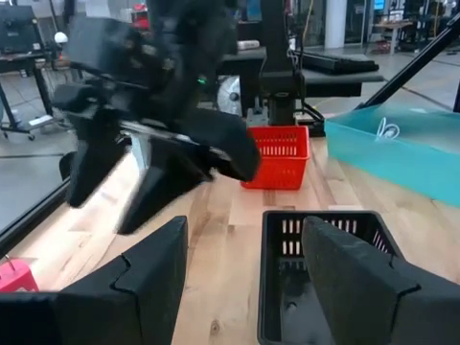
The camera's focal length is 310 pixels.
fingertip-to-slotted black bin at column 293, row 324 lateral offset (centimetres; positive means right)	5.3
the slotted black bin at column 293, row 324 distance along gripper axis (centimetres)	10.5
